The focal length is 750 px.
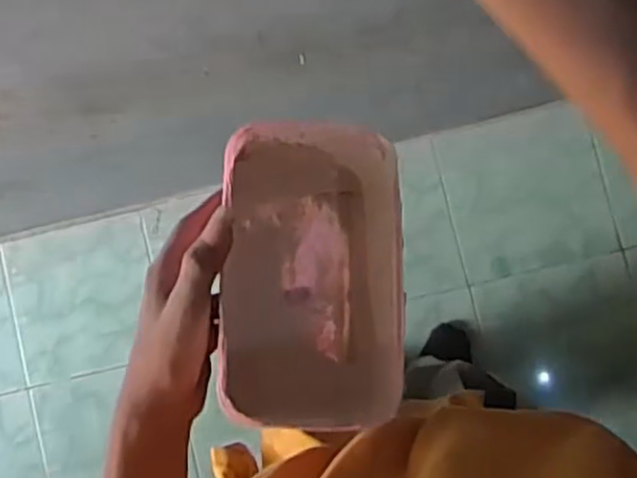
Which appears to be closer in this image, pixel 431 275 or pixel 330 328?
pixel 330 328

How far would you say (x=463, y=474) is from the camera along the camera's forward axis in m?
0.373

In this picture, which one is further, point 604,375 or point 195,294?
point 604,375

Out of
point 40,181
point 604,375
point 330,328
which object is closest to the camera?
point 330,328

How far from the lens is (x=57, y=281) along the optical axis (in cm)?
151.3

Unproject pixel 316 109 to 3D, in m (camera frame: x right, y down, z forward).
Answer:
(-0.003, -0.185, 1.064)

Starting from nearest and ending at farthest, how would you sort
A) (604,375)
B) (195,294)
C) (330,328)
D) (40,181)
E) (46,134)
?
(195,294) < (330,328) < (46,134) < (40,181) < (604,375)

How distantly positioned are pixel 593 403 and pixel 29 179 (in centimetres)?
105.3

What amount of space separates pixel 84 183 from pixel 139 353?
32.81 inches

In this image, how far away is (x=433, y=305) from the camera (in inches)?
57.53

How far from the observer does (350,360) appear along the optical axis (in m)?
0.515

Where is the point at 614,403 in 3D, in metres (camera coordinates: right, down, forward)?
(0.533, 0.296, 1.347)

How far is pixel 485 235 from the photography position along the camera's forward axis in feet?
4.701

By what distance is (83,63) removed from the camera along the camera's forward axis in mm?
708

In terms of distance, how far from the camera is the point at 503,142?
1399 millimetres

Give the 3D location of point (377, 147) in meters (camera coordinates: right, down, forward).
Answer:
(0.038, -0.059, 0.482)

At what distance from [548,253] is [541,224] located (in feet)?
0.181

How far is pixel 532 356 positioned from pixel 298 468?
104.0cm

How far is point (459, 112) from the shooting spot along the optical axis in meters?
1.280

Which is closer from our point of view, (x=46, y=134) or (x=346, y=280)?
(x=346, y=280)

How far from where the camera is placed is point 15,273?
4.892 feet

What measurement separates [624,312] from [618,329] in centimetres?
3.4
